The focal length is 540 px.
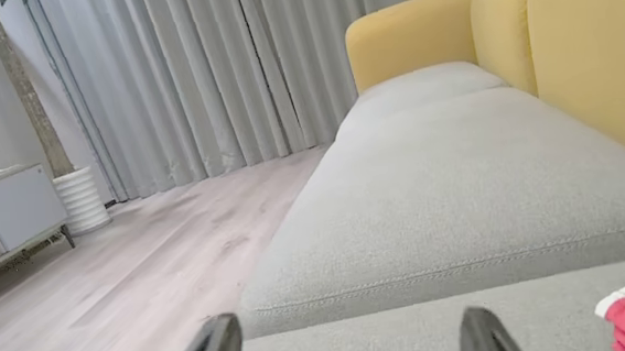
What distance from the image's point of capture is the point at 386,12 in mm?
2829

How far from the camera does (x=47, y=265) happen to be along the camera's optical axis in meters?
2.83

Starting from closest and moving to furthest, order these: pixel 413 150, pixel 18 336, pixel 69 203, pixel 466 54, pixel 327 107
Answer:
pixel 413 150
pixel 18 336
pixel 466 54
pixel 69 203
pixel 327 107

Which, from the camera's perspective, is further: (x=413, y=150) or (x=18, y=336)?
(x=18, y=336)

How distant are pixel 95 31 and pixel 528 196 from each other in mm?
3770

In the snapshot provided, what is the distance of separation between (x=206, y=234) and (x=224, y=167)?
1.59 m

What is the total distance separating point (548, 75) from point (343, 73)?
241.5cm

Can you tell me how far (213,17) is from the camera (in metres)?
3.75

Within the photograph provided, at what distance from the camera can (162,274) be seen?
2.06 m

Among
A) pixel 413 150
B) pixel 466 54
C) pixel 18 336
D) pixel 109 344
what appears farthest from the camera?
pixel 466 54

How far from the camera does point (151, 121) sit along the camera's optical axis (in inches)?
156.31

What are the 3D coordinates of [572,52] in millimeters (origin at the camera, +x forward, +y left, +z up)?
(1084, -501, 235)

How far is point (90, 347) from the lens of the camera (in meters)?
1.59

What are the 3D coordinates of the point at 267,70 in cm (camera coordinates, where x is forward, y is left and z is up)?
(376.6, 28.8, 65.9)

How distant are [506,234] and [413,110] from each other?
3.074 ft

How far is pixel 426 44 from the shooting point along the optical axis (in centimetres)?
271.6

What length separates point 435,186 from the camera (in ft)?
2.45

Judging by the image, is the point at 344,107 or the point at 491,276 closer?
the point at 491,276

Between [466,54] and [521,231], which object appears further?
[466,54]

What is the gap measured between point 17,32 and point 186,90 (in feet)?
3.56

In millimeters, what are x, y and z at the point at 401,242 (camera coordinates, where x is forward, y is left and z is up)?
(623, -103, -77)

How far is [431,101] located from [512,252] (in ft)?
3.62

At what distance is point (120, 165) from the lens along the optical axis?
13.369 ft
